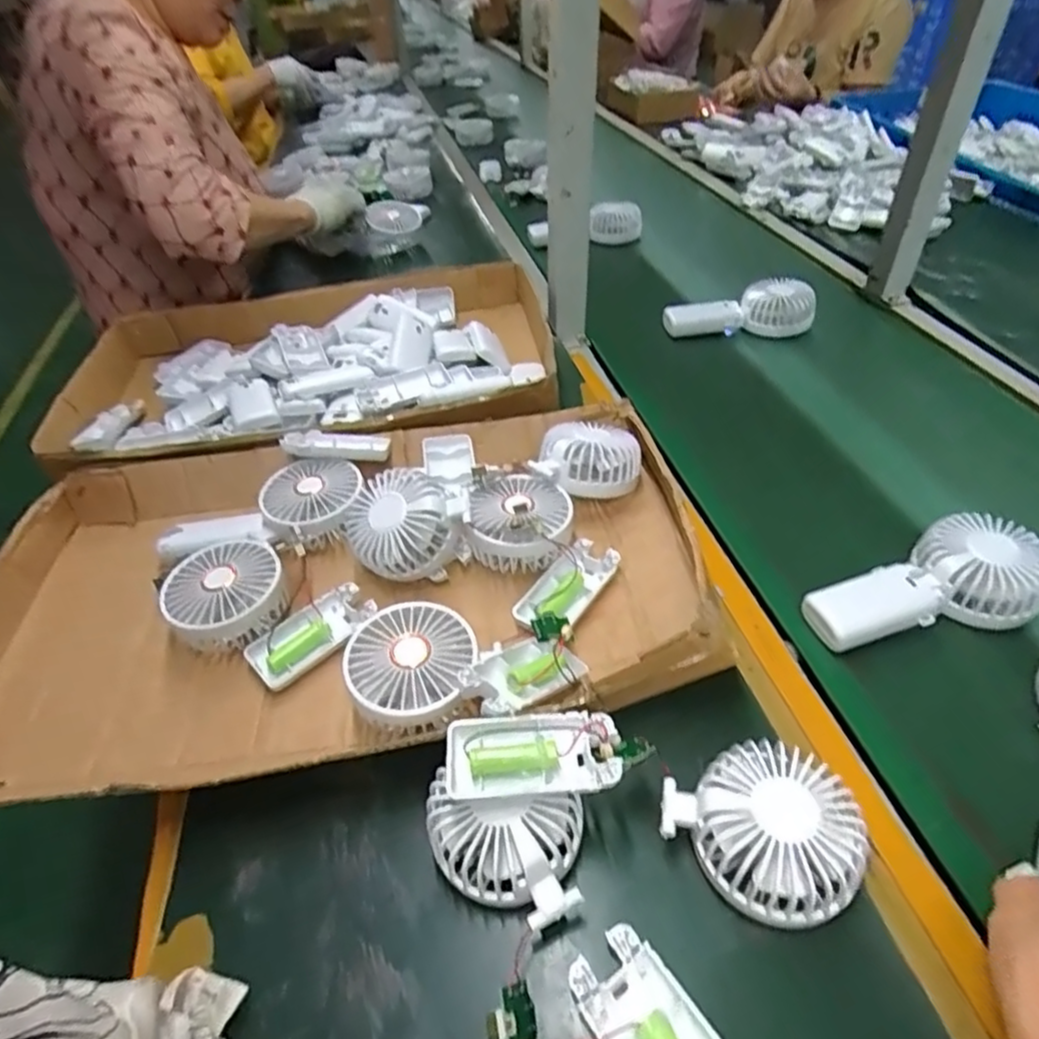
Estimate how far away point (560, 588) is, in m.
0.485
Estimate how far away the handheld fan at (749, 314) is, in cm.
80.7
